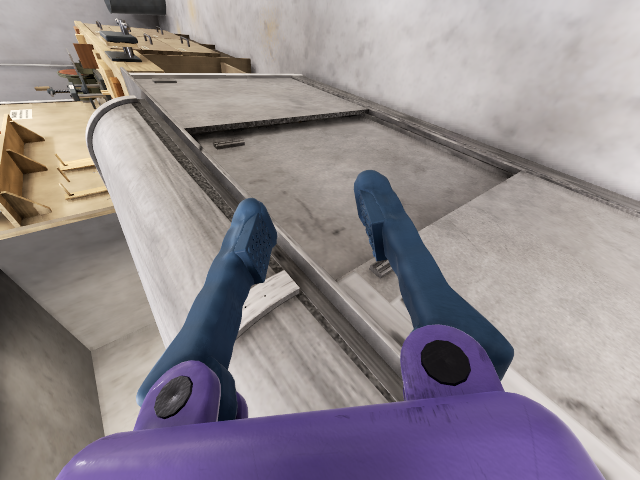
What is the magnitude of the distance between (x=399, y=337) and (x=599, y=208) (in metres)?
0.682

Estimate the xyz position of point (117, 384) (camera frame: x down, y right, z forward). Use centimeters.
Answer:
(271.6, -380.6, 466.8)

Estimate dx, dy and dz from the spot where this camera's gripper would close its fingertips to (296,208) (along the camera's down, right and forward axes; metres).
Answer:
(-0.048, -0.044, 0.371)

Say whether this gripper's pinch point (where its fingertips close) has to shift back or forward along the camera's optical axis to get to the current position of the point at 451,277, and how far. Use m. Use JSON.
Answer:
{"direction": "forward", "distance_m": 0.227}

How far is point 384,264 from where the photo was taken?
1.148 ft

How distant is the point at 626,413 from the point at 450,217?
0.325 m

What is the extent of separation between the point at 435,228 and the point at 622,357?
269 mm

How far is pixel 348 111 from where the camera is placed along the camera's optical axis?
98.2cm

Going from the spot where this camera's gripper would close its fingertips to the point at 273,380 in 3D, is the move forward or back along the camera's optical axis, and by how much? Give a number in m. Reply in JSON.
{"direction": "forward", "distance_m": 0.107}

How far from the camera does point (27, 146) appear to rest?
1568 millimetres

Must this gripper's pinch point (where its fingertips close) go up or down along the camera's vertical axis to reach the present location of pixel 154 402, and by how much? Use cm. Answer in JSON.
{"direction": "down", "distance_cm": 5.6}

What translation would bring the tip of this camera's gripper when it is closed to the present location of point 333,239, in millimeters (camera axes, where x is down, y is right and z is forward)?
(15, 28, 313)

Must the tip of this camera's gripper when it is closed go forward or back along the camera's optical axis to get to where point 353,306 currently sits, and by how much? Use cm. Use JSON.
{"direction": "forward", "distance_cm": 13.7}

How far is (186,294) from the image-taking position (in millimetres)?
326

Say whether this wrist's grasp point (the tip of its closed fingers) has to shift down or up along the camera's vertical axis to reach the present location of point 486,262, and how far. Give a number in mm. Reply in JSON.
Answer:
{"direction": "down", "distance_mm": 52}

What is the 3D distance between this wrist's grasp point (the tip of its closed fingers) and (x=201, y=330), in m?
0.080

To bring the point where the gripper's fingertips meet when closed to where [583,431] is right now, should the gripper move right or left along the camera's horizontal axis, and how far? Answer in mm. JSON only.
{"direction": "right", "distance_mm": 250}

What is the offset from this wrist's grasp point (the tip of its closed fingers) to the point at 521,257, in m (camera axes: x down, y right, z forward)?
(0.046, 0.342, 0.282)

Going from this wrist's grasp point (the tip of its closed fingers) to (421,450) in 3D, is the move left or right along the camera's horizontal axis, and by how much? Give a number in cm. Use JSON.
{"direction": "right", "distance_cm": 1.8}

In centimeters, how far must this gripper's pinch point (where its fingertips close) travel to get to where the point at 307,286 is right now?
19.5
